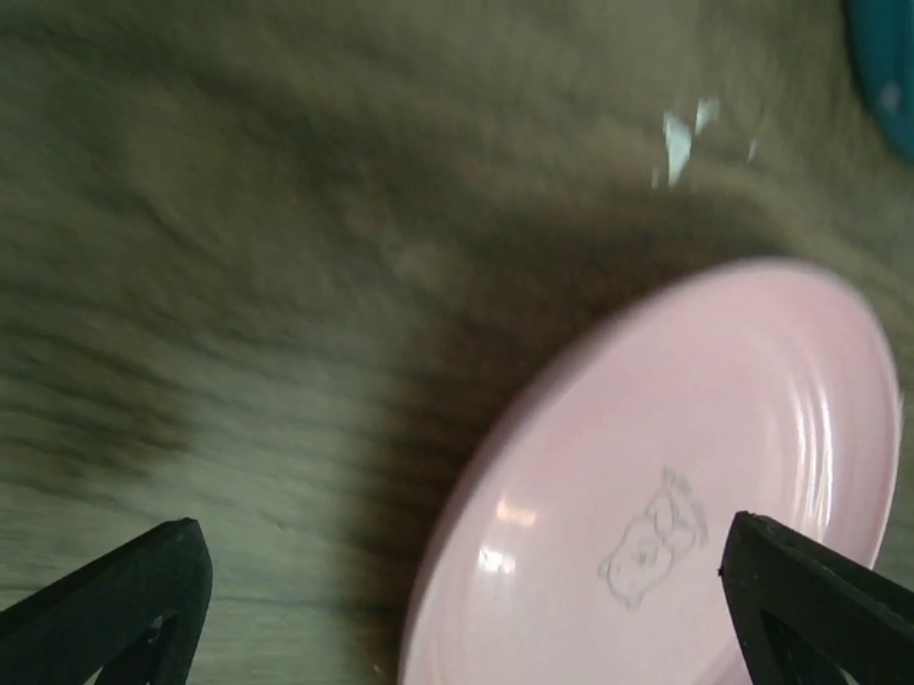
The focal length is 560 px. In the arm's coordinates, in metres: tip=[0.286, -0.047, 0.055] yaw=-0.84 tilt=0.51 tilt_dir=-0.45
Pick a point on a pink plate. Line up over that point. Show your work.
Pink plate: at (737, 393)
Spot straight below the gripper: (376, 449)
Error right in the image: about 0.125 m
Error up in the image: about -0.005 m, after correcting for the viewing angle (in raw pixels, the point is above the landing spot)
Image right, in the arm's axes = (cos(yaw), sin(yaw)) = (cos(-0.84), sin(-0.84)) = (0.667, -0.745)
Image up, in the arm's axes = (-sin(yaw), cos(yaw)) = (0.745, 0.667)
Move = error right * image right + error up * image up = 0.125 * (0.667, -0.745) + (-0.005) * (0.745, 0.667) = (0.080, -0.096) m
New position = tip + move = (0.286, -0.047) + (0.080, -0.096) = (0.366, -0.143) m
Distance to move = sqrt(0.080^2 + (-0.096)^2) = 0.125 m
Already lined up (within 0.02 m)? 0.125 >= 0.02, so no
